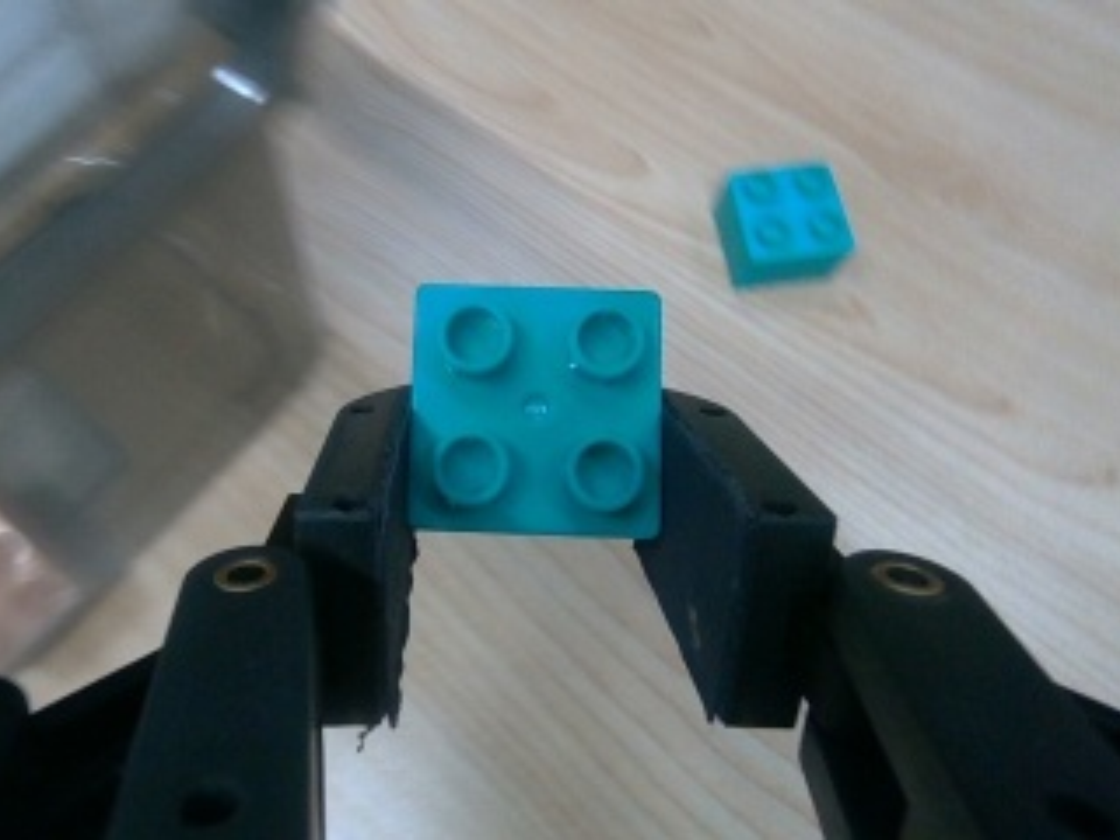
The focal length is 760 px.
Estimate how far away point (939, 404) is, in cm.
22.7
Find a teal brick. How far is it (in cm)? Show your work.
Position in the image: (533, 439)
Edge pixels: (533, 534), (541, 289)
Span in pixels = √((541 - 533)² + (534 - 289)²) = 245 px
True span ≈ 3.3 cm
Depth = focal length · true span / span in pixels = 760 · 3.3 / 245 = 10.2 cm
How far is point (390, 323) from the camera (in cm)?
24.4
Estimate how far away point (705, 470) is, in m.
0.08
